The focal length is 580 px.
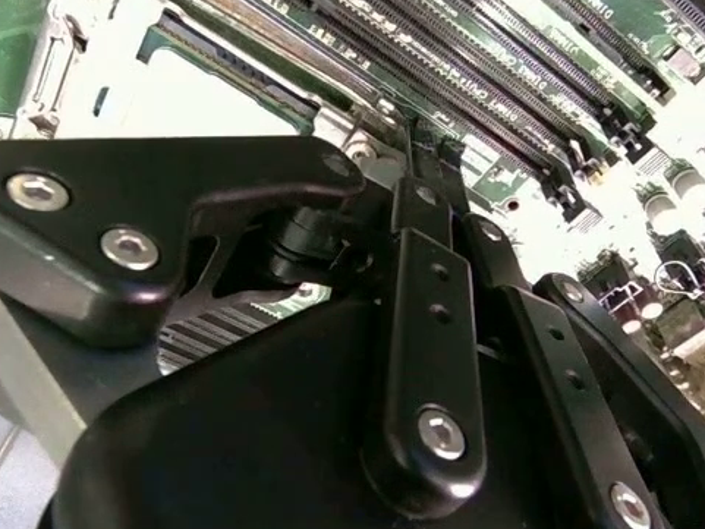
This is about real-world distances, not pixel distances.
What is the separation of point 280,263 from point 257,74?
0.05 metres

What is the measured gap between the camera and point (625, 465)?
0.08 meters

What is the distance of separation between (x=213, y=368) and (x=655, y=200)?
5.27 inches

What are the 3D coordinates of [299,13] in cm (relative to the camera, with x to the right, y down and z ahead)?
(-1.2, -5.6, 13.2)

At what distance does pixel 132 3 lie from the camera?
0.419ft

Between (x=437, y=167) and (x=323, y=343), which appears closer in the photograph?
(x=323, y=343)

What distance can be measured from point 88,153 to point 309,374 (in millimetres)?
46

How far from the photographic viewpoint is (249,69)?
13.9 centimetres

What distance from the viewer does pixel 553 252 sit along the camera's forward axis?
170 mm

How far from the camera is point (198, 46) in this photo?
0.14 metres

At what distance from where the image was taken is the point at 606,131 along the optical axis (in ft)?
0.45

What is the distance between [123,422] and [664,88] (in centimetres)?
12.3

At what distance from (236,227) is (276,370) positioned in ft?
0.12

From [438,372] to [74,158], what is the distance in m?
0.06

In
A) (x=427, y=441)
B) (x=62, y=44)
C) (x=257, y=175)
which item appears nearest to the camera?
(x=427, y=441)

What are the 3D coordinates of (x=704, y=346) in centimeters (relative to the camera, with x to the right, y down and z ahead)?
(10.7, 2.5, 17.0)

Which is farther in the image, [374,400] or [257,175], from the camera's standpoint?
[257,175]

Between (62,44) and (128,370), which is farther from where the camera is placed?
(62,44)

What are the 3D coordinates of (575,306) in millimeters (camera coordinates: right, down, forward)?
(46, 9, 119)

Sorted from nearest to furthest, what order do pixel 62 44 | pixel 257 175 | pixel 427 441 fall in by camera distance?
pixel 427 441, pixel 257 175, pixel 62 44

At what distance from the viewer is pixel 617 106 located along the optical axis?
13.5 centimetres

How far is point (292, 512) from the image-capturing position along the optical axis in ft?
0.20

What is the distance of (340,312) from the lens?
0.297 feet
